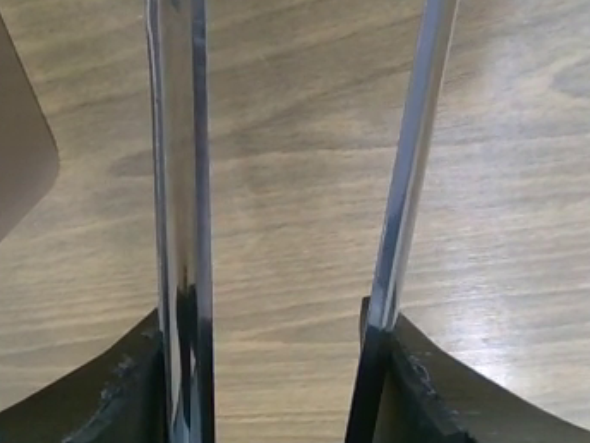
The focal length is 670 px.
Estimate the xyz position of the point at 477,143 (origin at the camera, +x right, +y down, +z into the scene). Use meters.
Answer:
(0.052, -0.022, 0.194)

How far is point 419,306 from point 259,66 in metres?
0.10

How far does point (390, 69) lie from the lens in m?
0.19

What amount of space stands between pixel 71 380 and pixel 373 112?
0.406ft

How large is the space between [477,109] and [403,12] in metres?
0.03

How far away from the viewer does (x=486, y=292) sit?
22.1cm

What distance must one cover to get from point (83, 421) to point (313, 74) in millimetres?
132

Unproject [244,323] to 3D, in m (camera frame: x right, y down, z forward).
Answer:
(-0.018, 0.037, 0.244)

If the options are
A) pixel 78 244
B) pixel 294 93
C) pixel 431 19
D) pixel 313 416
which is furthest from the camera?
pixel 313 416

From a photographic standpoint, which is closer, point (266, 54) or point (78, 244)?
point (266, 54)

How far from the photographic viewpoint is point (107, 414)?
0.08m

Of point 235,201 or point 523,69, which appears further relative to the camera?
point 235,201

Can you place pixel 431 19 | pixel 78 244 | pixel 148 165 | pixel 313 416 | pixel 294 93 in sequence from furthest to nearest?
pixel 313 416, pixel 78 244, pixel 148 165, pixel 294 93, pixel 431 19

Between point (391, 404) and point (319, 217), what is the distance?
0.11 metres

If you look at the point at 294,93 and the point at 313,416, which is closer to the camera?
the point at 294,93

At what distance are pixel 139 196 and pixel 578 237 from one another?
139 mm

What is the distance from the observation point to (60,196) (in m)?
0.23

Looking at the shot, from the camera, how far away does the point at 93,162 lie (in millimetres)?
217

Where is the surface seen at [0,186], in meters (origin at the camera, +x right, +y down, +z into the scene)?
(-0.083, -0.010, 0.186)

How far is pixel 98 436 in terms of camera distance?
76 mm

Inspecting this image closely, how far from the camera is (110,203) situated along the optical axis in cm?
22.4

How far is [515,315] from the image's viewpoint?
0.22m

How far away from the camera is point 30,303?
0.26 m
